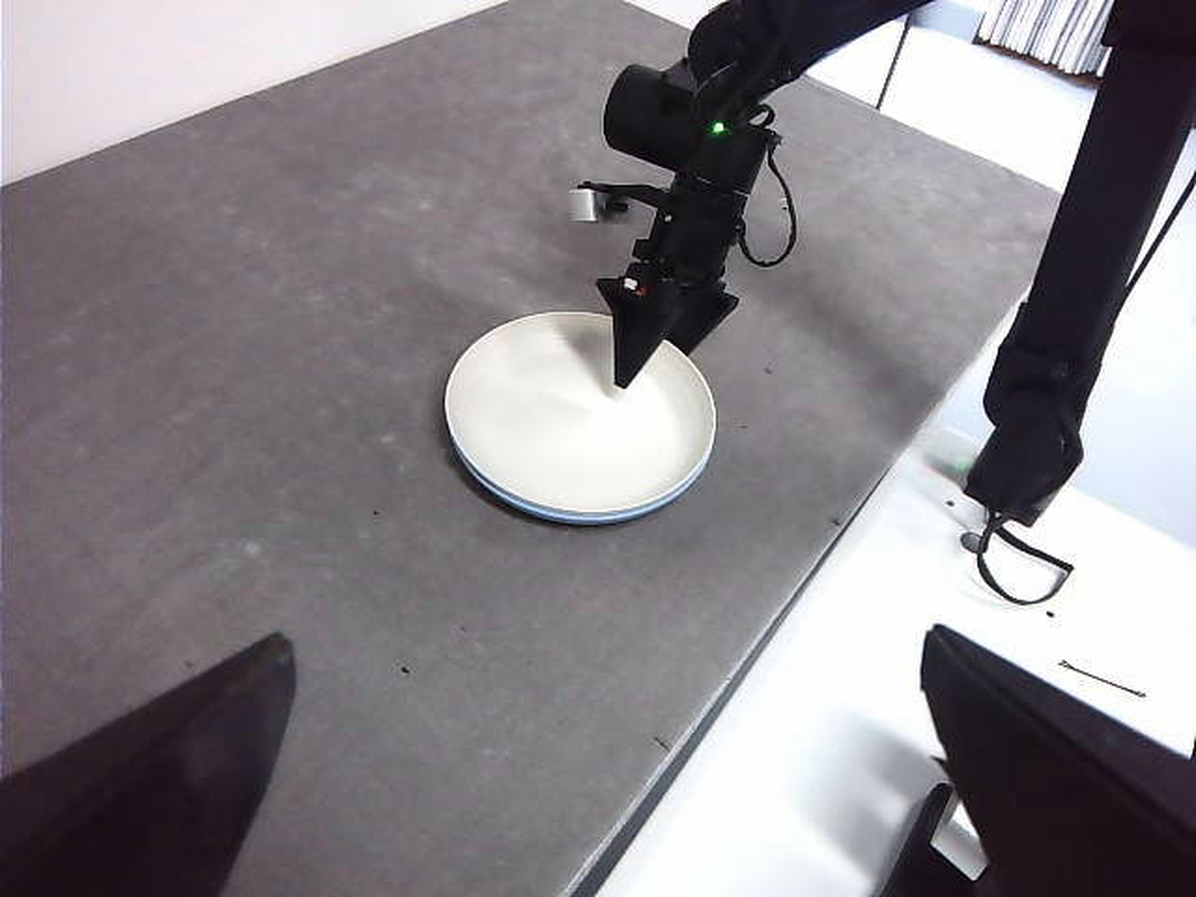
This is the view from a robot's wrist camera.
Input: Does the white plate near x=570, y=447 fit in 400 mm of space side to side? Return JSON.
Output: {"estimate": true}
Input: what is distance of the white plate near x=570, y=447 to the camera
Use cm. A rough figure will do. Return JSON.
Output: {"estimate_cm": 63}
